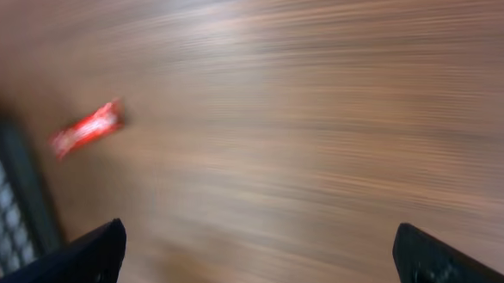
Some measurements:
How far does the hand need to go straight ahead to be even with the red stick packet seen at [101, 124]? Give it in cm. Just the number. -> 22.9
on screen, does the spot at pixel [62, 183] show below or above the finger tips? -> above
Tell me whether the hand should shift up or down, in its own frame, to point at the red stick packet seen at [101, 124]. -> down
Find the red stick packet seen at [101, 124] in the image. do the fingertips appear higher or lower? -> lower
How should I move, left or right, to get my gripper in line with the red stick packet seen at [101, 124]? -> left
